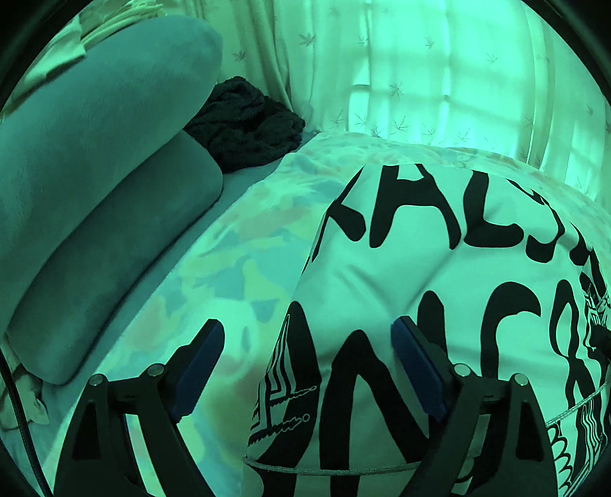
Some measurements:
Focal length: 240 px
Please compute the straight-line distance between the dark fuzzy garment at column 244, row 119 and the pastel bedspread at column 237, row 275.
22.5 in
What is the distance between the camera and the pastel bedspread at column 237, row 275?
12.4 in
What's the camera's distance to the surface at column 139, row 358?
9.3 in
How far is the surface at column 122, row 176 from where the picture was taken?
10.3 in
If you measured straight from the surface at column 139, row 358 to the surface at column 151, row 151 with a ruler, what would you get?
12.7 in
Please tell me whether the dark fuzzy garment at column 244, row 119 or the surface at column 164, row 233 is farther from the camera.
The dark fuzzy garment at column 244, row 119
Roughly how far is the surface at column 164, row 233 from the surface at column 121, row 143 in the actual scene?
7.9 in
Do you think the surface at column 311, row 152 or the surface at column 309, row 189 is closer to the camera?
The surface at column 309, row 189
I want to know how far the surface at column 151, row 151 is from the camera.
11.9 in
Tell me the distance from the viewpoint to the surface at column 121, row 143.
8.6 in
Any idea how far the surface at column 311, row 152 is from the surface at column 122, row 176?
19.1 in
